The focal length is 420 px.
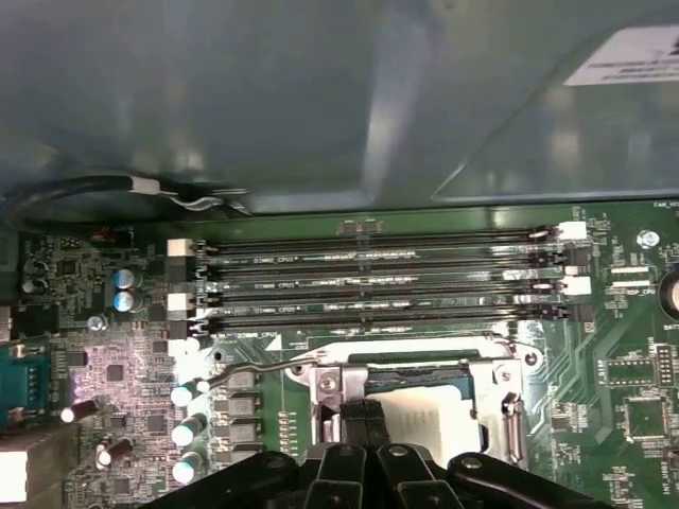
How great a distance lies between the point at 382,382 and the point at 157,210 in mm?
110

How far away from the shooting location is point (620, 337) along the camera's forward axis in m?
0.170

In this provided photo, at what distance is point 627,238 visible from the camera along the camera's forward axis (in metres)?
0.172

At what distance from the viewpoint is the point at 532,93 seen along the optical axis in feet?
0.252

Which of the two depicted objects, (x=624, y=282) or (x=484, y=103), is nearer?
(x=484, y=103)

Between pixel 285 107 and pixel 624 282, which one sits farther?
pixel 624 282

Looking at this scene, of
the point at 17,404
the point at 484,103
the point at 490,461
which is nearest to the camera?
the point at 484,103

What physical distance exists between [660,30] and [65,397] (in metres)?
0.211

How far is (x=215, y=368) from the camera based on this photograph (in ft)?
0.559

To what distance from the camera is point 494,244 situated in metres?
0.170

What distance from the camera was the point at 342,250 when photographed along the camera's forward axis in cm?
17.2

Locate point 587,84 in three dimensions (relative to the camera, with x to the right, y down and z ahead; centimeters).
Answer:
(4.4, -3.1, 7.3)

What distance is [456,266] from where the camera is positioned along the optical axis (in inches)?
6.71

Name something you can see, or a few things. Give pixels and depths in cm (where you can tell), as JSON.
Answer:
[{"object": "cpu", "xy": [437, 417], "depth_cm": 16.1}, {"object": "thin wire locking lever", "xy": [274, 366]}, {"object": "case wall", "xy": [318, 95], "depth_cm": 7.9}]

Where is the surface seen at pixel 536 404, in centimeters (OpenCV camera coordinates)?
(8.0, 5.9, 16.8)

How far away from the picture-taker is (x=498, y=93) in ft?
0.252

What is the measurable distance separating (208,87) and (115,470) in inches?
6.41

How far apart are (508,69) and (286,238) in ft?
0.386
